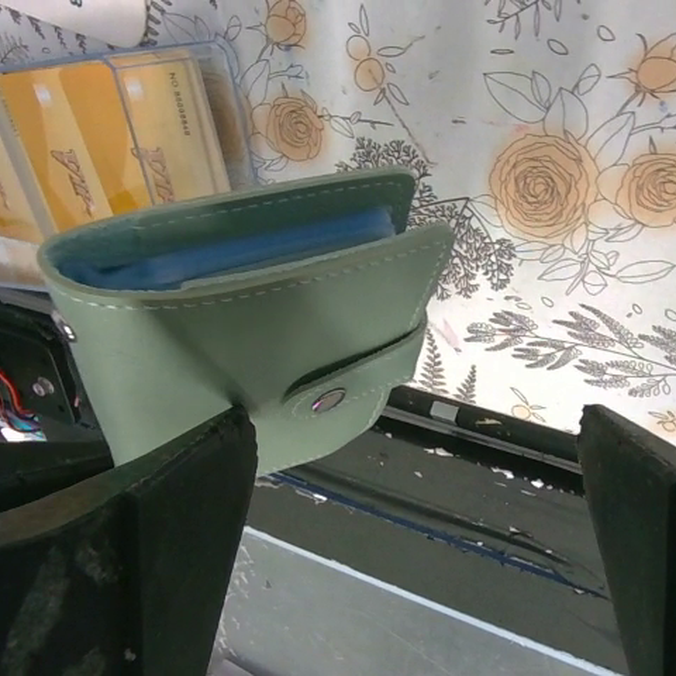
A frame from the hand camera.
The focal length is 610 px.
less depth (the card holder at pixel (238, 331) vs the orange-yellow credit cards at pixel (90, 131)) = card holder
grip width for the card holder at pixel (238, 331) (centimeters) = 8
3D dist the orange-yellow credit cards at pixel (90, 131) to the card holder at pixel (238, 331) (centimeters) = 21
